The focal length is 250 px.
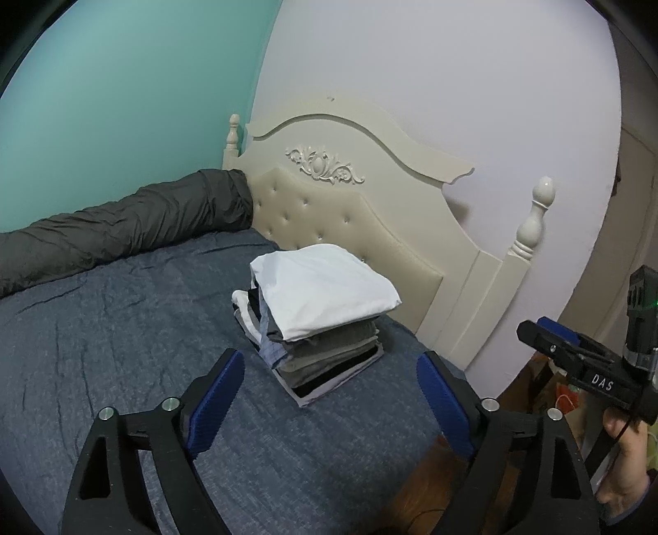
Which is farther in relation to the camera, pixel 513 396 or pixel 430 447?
pixel 513 396

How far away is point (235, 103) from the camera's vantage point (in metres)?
1.065

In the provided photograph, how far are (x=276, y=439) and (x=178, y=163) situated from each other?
130.6 cm

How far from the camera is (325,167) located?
2.654ft

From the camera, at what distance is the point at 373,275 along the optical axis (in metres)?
0.532

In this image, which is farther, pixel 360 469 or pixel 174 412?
pixel 360 469

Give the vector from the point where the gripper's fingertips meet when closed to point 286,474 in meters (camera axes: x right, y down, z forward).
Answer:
(-0.085, 0.326, 0.234)

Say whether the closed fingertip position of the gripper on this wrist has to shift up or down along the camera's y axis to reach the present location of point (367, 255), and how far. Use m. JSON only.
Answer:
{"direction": "up", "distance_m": 0.114}

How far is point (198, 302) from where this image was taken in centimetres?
72.6

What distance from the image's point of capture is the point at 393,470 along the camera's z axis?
395 mm

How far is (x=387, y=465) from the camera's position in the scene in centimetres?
40.1

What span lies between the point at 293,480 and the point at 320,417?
0.522ft

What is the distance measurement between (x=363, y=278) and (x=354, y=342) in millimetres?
139

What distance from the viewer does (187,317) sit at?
0.665 meters

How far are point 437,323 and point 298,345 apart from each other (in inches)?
18.31

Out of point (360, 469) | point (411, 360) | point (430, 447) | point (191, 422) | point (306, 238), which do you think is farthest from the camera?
point (306, 238)

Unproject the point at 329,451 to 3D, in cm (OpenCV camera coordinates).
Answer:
(-0.5, 33.8, 41.9)

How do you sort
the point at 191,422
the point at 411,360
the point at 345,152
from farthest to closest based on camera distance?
the point at 345,152 → the point at 411,360 → the point at 191,422

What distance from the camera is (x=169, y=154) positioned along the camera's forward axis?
974mm

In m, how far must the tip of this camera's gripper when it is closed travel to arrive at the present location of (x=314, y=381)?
0.442

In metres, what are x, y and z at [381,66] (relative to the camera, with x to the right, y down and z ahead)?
(0.173, -0.750, 0.642)

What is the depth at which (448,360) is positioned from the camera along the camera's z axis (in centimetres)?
69.6

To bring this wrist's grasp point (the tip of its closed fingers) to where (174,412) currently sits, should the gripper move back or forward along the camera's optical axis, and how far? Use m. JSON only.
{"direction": "back", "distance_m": 0.061}

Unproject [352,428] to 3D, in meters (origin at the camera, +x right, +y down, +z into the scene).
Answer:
(0.042, 0.313, 0.470)

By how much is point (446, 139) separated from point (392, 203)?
26.7cm

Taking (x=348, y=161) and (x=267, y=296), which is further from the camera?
(x=348, y=161)

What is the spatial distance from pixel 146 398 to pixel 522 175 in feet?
3.578
